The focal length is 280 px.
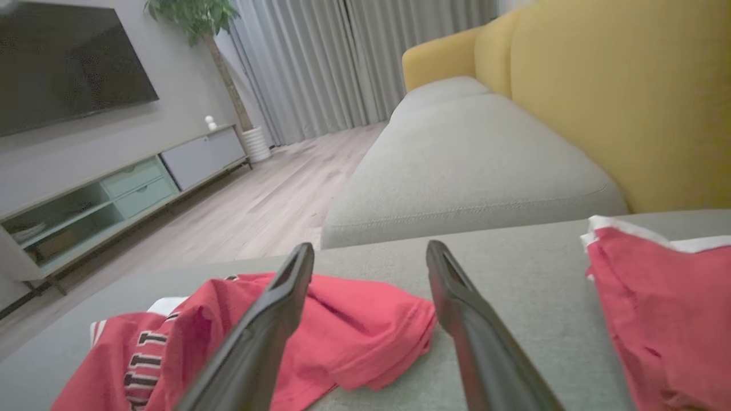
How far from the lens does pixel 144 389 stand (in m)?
0.212

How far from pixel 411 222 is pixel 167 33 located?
3357mm

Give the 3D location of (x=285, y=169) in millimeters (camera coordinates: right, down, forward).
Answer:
(-751, -553, 2631)

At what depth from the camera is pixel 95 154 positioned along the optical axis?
189.1cm

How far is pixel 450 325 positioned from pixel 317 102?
152.84 inches

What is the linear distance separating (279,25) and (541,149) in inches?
144.82

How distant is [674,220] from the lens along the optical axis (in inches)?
11.89

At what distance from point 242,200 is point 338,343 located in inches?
83.91

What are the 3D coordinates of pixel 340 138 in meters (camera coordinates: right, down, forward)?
(-0.301, -1.038, 3.248)

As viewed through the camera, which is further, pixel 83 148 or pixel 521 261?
pixel 83 148

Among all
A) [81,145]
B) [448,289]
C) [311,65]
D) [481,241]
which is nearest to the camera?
[448,289]

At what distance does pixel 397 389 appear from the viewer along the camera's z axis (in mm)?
195

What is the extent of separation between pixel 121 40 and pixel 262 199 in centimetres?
171.1

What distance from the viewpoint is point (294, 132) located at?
3.803 m

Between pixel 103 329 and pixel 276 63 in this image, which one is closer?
pixel 103 329

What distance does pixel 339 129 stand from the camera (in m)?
3.663

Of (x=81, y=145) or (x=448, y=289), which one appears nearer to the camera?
(x=448, y=289)

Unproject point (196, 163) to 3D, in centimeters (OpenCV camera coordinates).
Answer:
(-141.4, -53.9, 232.1)

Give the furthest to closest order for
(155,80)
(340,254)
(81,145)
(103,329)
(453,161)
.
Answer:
(155,80)
(81,145)
(453,161)
(340,254)
(103,329)

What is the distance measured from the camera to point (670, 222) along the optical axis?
0.299m

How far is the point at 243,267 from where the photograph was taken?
17.36 inches

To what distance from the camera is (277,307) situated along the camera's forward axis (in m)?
0.079

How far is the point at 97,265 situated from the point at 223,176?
155.8 cm
